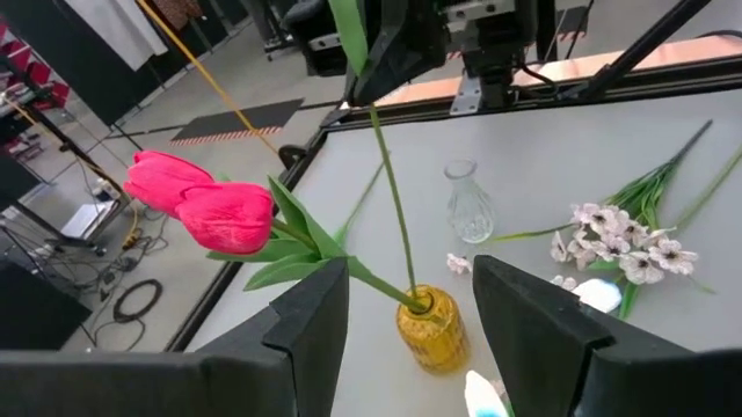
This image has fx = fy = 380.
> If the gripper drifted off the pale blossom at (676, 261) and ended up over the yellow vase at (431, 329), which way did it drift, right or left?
Left.
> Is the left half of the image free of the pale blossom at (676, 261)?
Yes.
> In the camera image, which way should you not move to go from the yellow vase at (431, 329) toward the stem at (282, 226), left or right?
Right.
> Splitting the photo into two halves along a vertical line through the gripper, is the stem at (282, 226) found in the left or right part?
Left.
